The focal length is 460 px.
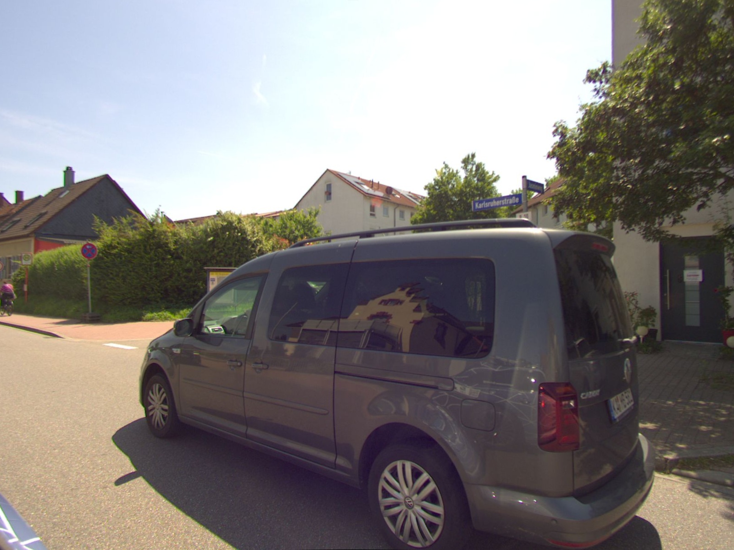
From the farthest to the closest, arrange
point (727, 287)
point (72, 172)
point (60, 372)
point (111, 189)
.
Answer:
point (72, 172) > point (111, 189) > point (60, 372) > point (727, 287)

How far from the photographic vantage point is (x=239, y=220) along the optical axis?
756 inches

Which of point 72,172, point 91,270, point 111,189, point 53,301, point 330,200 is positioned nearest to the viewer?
point 91,270

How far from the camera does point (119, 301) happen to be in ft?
57.8

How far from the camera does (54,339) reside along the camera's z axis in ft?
43.5

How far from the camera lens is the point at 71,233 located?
32125 millimetres

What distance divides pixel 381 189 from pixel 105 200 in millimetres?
32366

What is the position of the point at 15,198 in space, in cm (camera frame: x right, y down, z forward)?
(-3361, -709, 4294)

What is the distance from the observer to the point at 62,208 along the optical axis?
31.9 m

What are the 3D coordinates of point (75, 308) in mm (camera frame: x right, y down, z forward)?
(-11853, 1326, 18292)

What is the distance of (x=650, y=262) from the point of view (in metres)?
1.92

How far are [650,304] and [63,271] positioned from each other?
24.3 meters

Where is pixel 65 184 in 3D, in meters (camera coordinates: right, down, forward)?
(-24.68, -7.17, 36.81)

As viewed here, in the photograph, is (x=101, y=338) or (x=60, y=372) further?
(x=101, y=338)

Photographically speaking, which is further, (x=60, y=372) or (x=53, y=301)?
(x=53, y=301)

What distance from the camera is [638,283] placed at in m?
1.96

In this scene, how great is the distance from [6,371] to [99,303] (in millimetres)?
11309

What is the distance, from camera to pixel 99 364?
8.38 metres

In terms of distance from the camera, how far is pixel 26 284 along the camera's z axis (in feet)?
85.5

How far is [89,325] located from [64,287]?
6.44m

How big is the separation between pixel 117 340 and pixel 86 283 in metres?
7.73

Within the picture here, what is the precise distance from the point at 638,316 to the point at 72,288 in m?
23.6

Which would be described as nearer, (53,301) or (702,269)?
(702,269)
